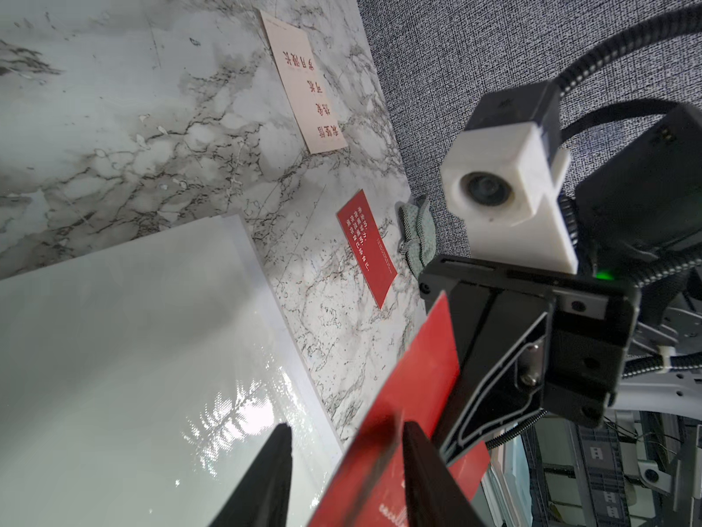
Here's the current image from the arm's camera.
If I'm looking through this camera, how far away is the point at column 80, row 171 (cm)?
~15.4 cm

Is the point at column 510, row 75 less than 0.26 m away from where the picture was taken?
No

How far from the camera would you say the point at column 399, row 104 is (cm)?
~64.4 cm

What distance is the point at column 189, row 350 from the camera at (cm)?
~17.2 cm

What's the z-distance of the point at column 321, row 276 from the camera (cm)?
~31.5 cm

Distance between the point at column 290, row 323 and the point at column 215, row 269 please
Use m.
~0.088 m

